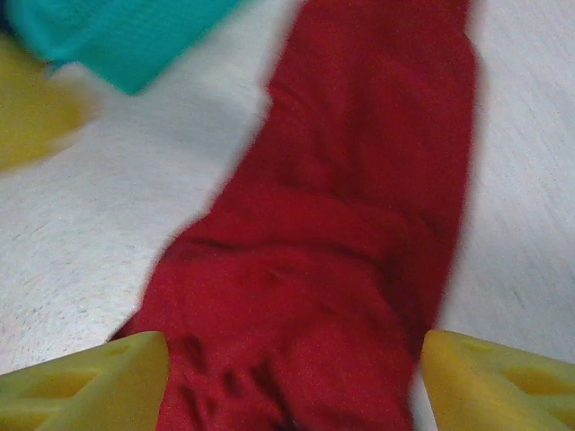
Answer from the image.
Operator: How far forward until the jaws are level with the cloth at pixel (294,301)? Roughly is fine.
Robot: 13 cm.
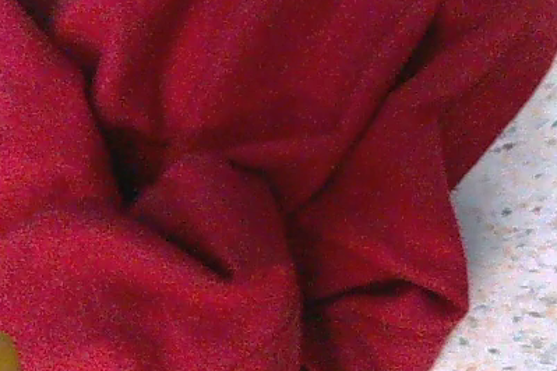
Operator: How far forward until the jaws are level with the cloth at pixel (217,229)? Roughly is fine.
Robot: 5 cm.
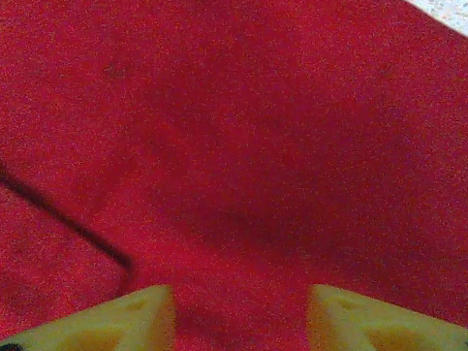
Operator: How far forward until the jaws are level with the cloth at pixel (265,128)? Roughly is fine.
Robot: 8 cm.
